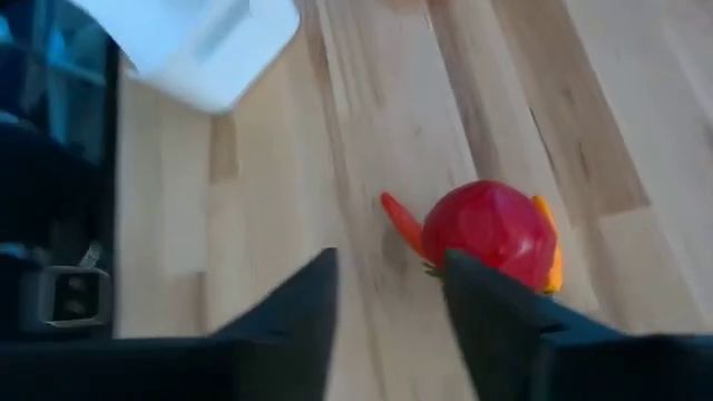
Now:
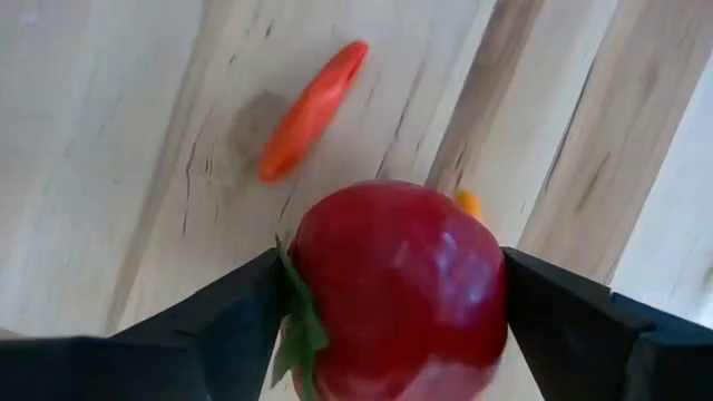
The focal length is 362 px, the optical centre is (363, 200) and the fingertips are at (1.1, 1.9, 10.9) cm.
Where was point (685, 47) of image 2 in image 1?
[573, 66]
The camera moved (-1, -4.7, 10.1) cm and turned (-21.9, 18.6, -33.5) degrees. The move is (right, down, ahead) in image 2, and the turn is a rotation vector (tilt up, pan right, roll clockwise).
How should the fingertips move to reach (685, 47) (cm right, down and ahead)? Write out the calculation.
Match in image 1: (573, 66)
Lens distortion: small
Corrected for the turn = (573, 66) rotated by (21.9, -18.6, 33.5) degrees = (536, 41)
Shift in x = 536 − 685 = -149 px
Pixels from centre = 536 − 363 = 173 px
Depth = (focal length × move right − pixels from centre × move ahead) ÷ shift = (362 × (-1) − 173 × 10.1) ÷ (-149) = (-362 − 1747.3) ÷ (-149) = -2109.3 ÷ (-149) = 14.2 cm
Right of the camera ≈ 12.8 cm
Down from the camera ≈ -6.1 cm
Offset = (right, down, depth) − fingertips = (12.8, -6.1, 14.2) − (1.1, 1.9, 10.9) = (11.7, -8.0, 3.3) cm
Between the fingers? no
